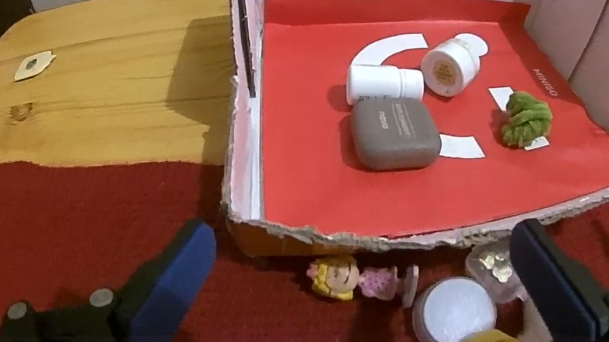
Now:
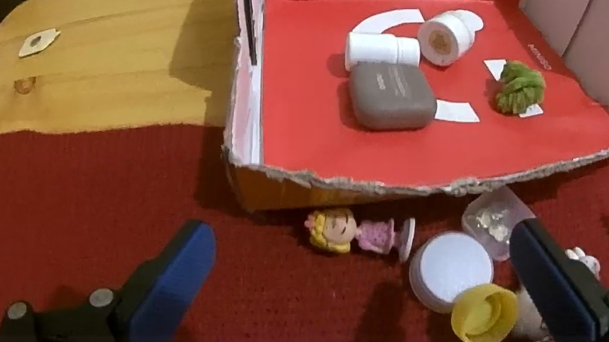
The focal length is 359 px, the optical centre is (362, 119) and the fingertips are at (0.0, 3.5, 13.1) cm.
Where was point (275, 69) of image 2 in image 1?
[275, 102]
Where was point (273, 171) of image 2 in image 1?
[274, 228]
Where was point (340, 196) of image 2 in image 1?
[342, 249]
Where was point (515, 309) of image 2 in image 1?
out of view
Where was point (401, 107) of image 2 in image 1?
[404, 147]
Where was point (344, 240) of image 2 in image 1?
[346, 289]
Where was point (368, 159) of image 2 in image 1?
[370, 204]
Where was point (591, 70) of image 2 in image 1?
[598, 96]
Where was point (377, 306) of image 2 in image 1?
out of view
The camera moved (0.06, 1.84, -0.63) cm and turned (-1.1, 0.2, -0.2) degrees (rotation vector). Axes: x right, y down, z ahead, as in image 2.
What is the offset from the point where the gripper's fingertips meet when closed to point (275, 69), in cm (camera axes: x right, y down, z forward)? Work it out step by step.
In image 1: (275, 102)
Lens distortion: small
Without the rotation = (275, 102) rotated by (1.1, -0.2, 0.2) degrees = (274, 95)
Shift in y = 95 − 69 = 26 px
Pixels from centre = 95 − 119 = -24 px
Depth = (focal length × move down − pixels from centre × move ahead) / shift = (359 × 1.84 − (-24) × (-0.63)) / 26 = (660.56 − 15.12) / 26 = 645.44 / 26 = 24.8 cm
Right of the camera = (x − centre x) × depth / focal length = (275 − 362) × 24.8 / 359 = -6.0 cm
Down from the camera = (y − centre y) × depth / focal length = (69 − 119) × 24.8 / 359 = -3.5 cm
From the fingertips = (right, down, depth) − fingertips = (-6.0, -3.5, 24.8) − (0.0, 3.5, 13.1) = (-6.0, -7.0, 11.7) cm
Between the fingers? no
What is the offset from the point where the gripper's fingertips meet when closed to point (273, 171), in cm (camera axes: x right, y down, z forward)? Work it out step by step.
In image 1: (274, 228)
Lens distortion: too large to triangulate
Estimated depth ≈ 13.6 cm
Right of the camera = (x − centre x) × depth / focal length = (273 − 362) × 13.6 / 359 = -3.4 cm
Down from the camera = (y − centre y) × depth / focal length = (171 − 119) × 13.6 / 359 = 2.0 cm
From the fingertips = (right, down, depth) − fingertips = (-3.4, 2.0, 13.6) − (0.0, 3.5, 13.1) = (-3.4, -1.5, 0.5) cm
Between the fingers? maybe
